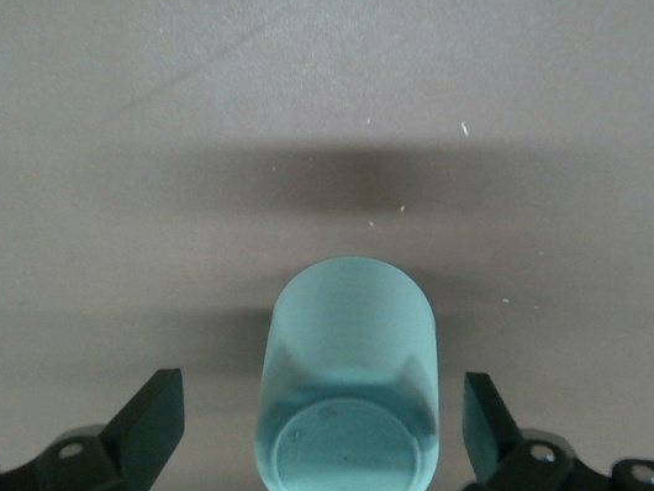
What's the sideways correction so the jaws line up with the light blue cup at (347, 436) in cm? Tell me briefly.

Roughly 0.7 cm right.

